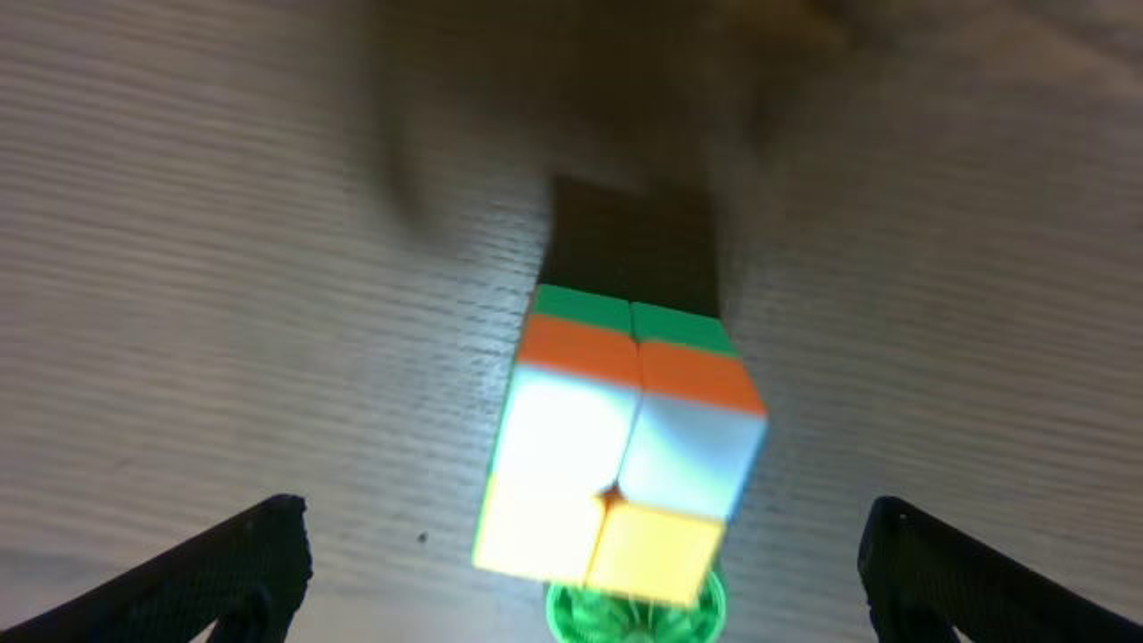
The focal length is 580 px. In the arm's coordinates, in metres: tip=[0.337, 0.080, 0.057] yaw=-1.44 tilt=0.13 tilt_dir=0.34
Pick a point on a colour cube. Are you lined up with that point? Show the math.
Colour cube: pixel (633, 420)
Going straight down, the gripper lands at: (574, 467)
Offset right in the image: about 0.010 m
Offset up in the image: about 0.011 m
Image right, in the arm's axes = (cos(yaw), sin(yaw)) = (cos(-1.44), sin(-1.44)) = (0.130, -0.991)
Image up, in the arm's axes = (-sin(yaw), cos(yaw)) = (0.991, 0.130)
Move = offset right * image right + offset up * image up = 0.010 * (0.130, -0.991) + 0.011 * (0.991, 0.130) = (0.012, -0.008) m
Goal = tip + move = (0.337, 0.080) + (0.012, -0.008) = (0.349, 0.072) m
Distance to move = sqrt(0.012^2 + (-0.008)^2) = 0.014 m
Lined up (within 0.02 m)? 0.014 < 0.02, so yes
